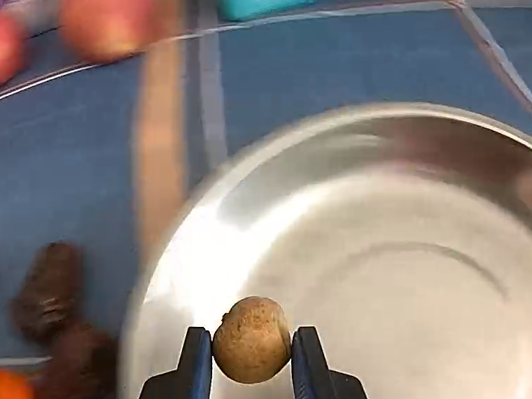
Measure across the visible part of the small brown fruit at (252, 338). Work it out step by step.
Actual size ≈ 2.5 cm
Edges: (252, 296), (252, 384)
Size in the image = 384 − 296 = 88 px
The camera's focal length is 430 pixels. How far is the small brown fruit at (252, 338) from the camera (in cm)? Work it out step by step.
Depth = focal length × actual size / size in the image = 430 × 2.5 / 88 = 12.2 cm
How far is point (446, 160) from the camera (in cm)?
19.1
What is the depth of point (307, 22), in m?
0.271
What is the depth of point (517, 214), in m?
0.177
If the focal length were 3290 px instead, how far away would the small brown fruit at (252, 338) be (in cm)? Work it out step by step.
Depth = focal length × actual size / size in the image = 3290 × 2.5 / 88 = 93.5 cm
